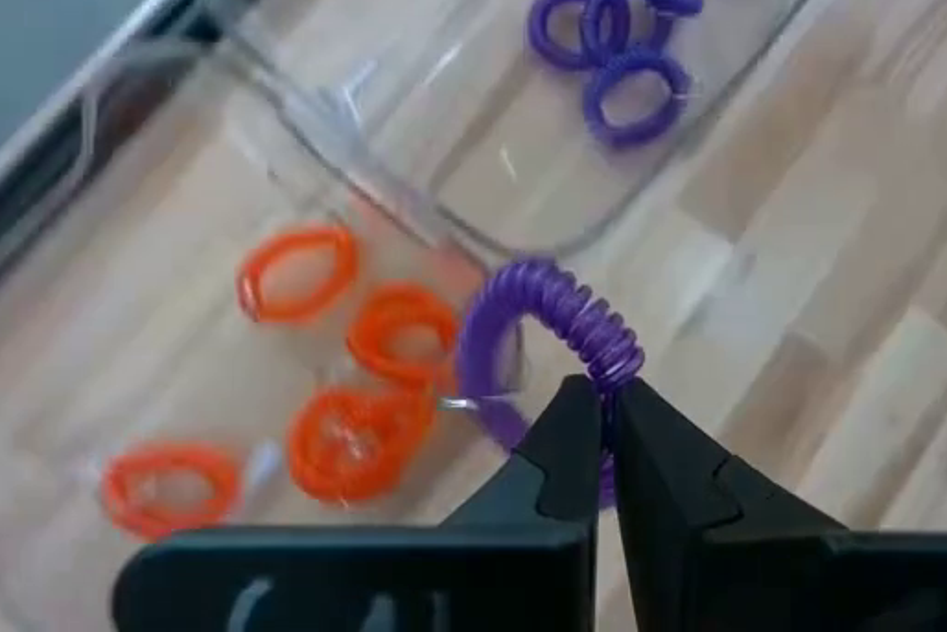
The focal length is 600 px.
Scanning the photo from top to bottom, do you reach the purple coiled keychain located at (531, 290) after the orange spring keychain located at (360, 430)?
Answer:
No.
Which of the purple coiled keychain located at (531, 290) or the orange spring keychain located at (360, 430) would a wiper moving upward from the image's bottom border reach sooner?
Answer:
The orange spring keychain.
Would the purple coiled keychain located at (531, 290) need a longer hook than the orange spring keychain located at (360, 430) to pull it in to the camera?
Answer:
No.
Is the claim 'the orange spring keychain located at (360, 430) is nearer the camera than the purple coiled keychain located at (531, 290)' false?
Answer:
Yes.
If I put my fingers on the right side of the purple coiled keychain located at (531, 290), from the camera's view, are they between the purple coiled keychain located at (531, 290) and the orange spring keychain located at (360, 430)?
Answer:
No.
